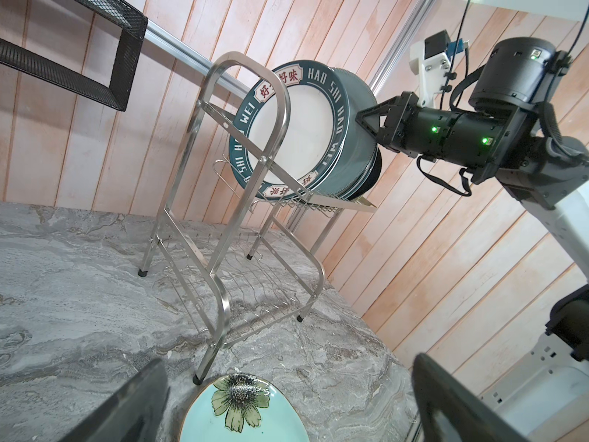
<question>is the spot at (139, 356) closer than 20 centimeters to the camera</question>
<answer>no</answer>
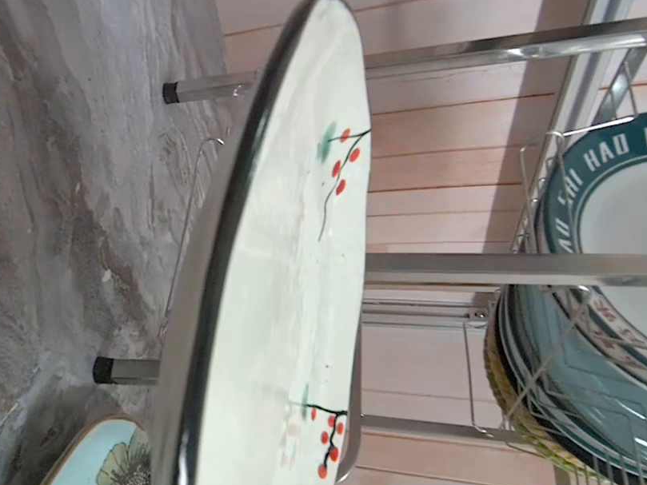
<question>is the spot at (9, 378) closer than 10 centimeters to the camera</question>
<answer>no</answer>
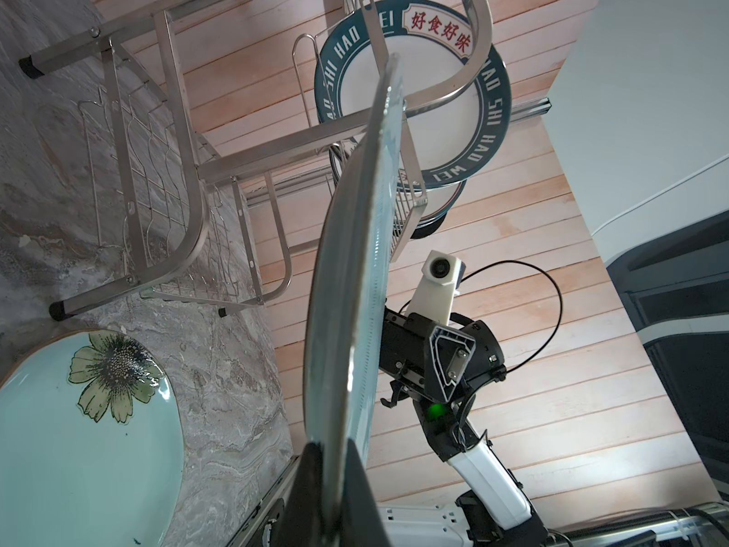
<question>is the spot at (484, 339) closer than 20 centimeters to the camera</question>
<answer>no</answer>
